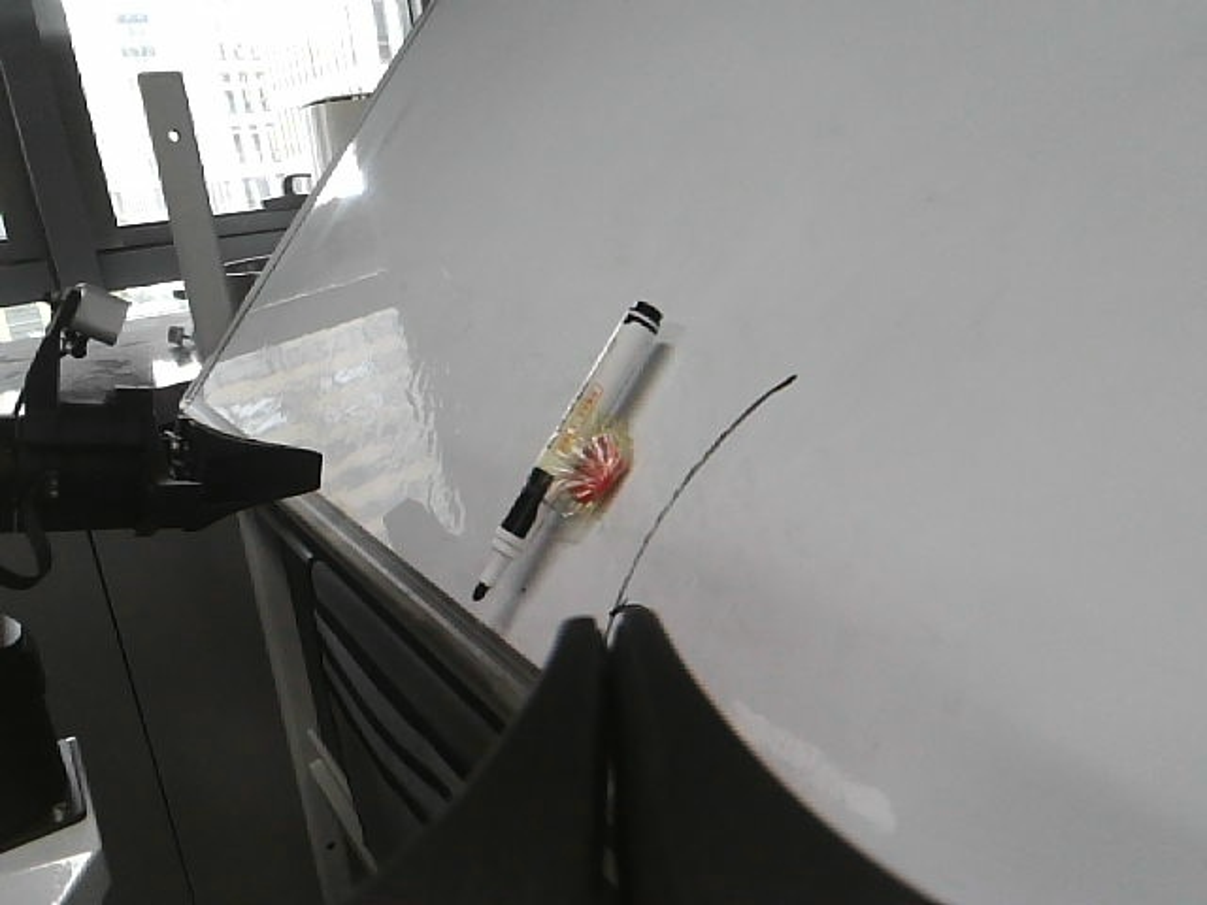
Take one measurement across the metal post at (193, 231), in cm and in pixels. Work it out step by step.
Actual size ≈ 23.2 cm
Opposite edges: (159, 73), (218, 341)
Apparent size = √((218 − 159)² + (341 − 73)²) = 274 px
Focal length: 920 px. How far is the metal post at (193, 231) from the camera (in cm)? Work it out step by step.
Distance from the camera = focal length × actual size / apparent size = 920 × 23.2 / 274 = 77.9 cm
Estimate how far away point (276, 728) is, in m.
1.173
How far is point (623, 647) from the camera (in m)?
0.101
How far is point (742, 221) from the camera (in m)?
0.399
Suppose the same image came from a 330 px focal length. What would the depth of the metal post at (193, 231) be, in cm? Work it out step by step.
Distance from the camera = focal length × actual size / apparent size = 330 × 23.2 / 274 = 27.9 cm
